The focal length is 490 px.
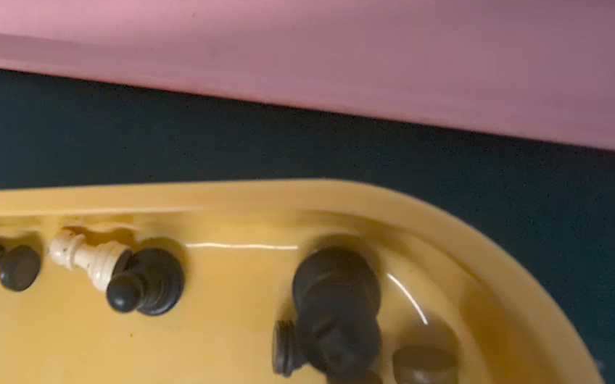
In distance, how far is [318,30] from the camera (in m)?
0.16

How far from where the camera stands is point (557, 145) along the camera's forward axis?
170mm

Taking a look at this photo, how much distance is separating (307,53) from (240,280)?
0.07 meters

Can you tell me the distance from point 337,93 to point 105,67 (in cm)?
7.5

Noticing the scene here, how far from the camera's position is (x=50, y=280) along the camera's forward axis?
0.540ft

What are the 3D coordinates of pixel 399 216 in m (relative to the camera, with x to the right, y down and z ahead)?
(0.015, 0.004, 0.099)

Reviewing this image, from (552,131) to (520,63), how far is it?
0.063ft

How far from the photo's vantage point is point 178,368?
0.17m

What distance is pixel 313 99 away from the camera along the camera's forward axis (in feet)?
0.49

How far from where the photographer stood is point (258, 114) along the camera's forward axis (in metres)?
0.17

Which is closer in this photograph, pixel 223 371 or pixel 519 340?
pixel 519 340

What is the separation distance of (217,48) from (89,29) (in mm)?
48

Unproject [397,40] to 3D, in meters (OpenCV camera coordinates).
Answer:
(0.024, -0.042, 0.156)

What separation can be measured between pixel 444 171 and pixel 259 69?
0.210 ft

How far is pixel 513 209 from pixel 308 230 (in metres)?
0.06

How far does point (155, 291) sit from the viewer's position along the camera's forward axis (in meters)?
0.15

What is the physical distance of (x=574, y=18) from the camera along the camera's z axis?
15.6 cm

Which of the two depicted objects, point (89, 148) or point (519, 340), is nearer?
point (519, 340)

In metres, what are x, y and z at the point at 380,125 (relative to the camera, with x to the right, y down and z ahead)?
(0.021, -0.020, 0.168)

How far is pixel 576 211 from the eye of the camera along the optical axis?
0.17 m

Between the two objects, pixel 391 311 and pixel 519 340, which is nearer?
pixel 519 340
